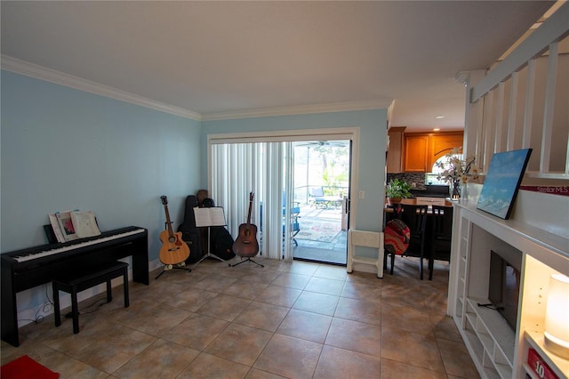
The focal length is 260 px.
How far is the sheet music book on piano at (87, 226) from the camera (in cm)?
273.8
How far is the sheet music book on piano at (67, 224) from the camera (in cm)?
262.7
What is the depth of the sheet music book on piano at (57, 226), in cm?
254.1
